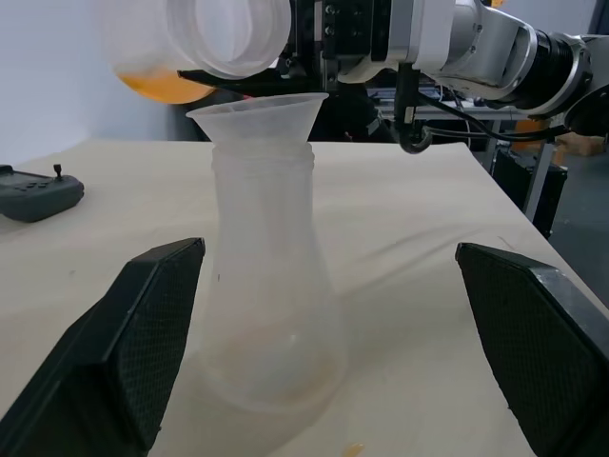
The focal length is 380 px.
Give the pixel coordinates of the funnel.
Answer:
(256, 113)

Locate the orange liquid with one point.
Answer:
(157, 89)

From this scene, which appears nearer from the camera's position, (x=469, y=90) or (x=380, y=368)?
(x=380, y=368)

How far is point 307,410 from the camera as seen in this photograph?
19.6cm

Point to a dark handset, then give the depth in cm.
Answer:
[39, 195], 45.1 cm

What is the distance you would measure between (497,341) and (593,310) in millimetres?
22

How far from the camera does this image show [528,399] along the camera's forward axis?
0.070 m

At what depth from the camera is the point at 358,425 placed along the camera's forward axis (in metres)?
0.187

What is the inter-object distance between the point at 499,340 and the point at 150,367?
7.1 centimetres

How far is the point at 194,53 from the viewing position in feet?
0.532

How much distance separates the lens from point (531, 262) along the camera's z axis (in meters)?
0.078

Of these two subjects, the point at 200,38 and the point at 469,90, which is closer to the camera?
the point at 200,38

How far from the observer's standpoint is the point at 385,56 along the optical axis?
215 millimetres

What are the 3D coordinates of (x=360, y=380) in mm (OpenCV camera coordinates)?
(33, 87, 213)

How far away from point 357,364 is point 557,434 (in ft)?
0.550

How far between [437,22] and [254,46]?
11.6cm

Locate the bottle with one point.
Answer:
[262, 314]

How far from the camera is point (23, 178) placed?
1.697 feet

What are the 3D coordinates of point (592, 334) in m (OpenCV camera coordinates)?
(0.046, 0.017, 0.059)

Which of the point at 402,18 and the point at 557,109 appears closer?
the point at 402,18

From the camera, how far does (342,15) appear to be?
19.8 cm
